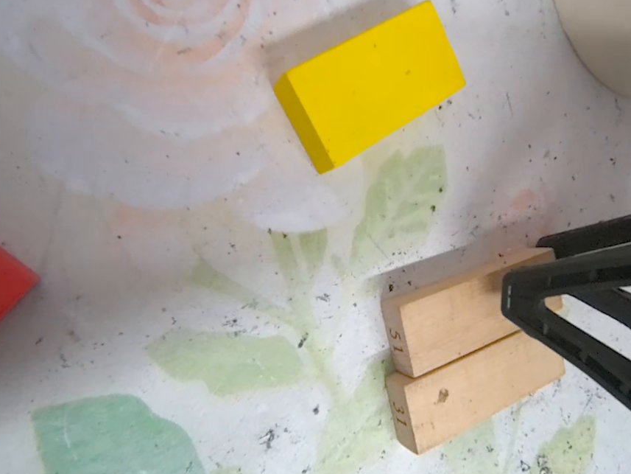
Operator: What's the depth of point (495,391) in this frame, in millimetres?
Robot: About 175 mm from the camera.
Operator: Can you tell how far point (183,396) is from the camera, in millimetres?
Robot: About 155 mm from the camera.
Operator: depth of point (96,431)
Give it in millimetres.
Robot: About 148 mm from the camera.
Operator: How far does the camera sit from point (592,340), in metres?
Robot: It's about 0.148 m away.
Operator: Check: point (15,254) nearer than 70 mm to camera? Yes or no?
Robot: no
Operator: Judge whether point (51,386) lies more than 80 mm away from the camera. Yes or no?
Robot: yes
